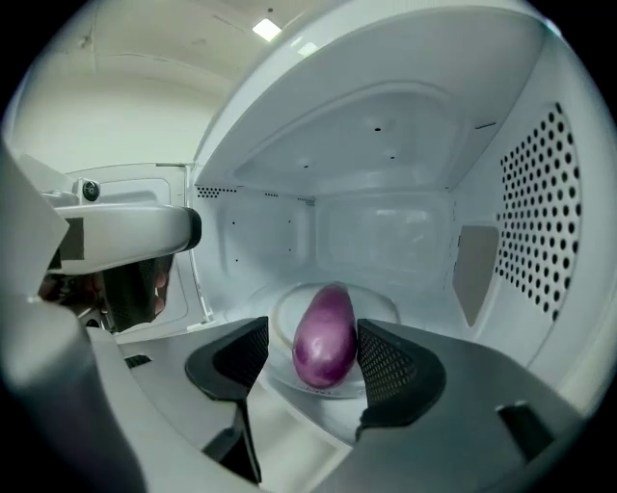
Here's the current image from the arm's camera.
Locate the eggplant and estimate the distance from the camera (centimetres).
(325, 336), 7.7cm
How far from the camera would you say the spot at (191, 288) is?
17.3cm
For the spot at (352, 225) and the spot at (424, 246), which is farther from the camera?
the spot at (352, 225)
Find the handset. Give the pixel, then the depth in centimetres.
I can't spot any handset.
